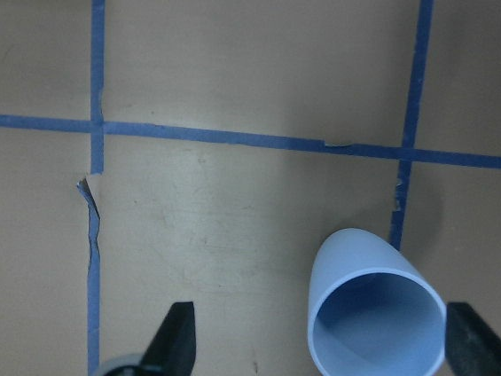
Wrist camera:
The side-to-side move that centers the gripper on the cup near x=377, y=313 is 0.05 m right.
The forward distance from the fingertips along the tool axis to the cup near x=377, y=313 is 0.13 m.
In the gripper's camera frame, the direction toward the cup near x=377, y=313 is down.
